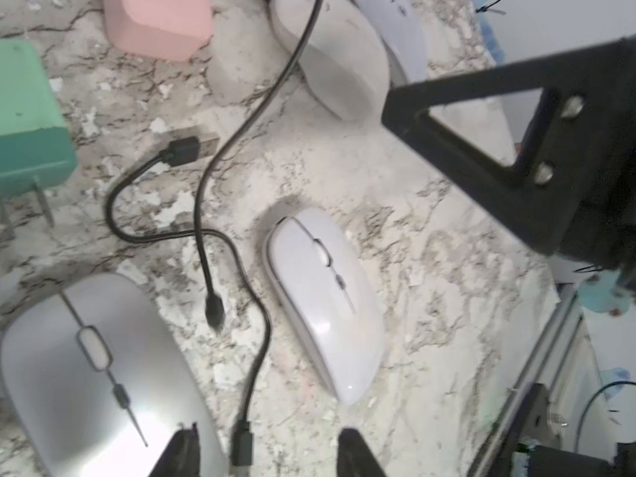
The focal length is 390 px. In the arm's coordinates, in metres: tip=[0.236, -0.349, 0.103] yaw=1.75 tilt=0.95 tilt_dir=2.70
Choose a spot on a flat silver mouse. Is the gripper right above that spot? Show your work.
Flat silver mouse: pixel (108, 398)
Where the gripper would land: (149, 405)
Offset right in the image ≈ -0.015 m
Offset up in the image ≈ 0.004 m
Image right, in the arm's axes = (cos(yaw), sin(yaw)) = (cos(1.75), sin(1.75)) = (-0.178, 0.984)
Image up, in the arm's axes = (-sin(yaw), cos(yaw)) = (-0.984, -0.178)
Move = offset right × image right + offset up × image up = -0.015 × (-0.178, 0.984) + 0.004 × (-0.984, -0.178) = (-0.001, -0.015) m
New position = tip + move = (0.236, -0.349) + (-0.001, -0.015) = (0.235, -0.364) m
Length of the move = √((-0.001)² + (-0.015)²) = 0.015 m
Lined up (within 0.02 m)? 0.015 < 0.02, so yes
